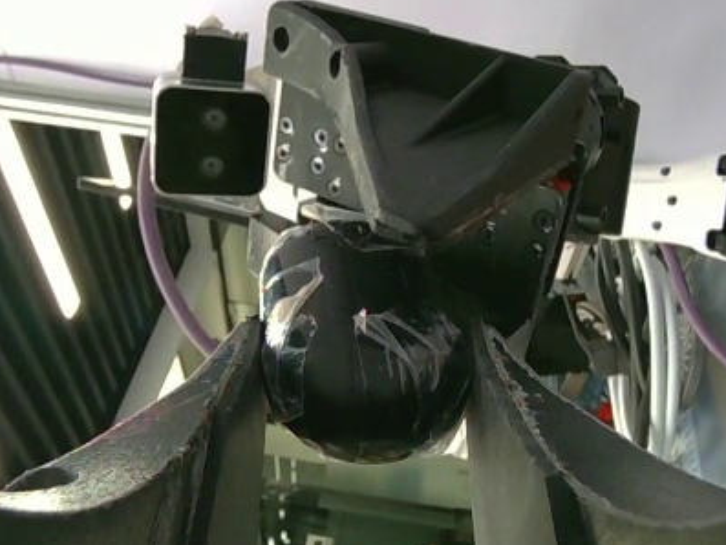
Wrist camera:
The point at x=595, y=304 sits 97 cm from the camera.
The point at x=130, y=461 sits 8 cm from the camera.
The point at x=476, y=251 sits 21 cm from the camera.
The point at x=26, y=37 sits 79 cm from the camera.
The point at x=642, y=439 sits 81 cm from the camera.
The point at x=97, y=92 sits 82 cm from the camera.
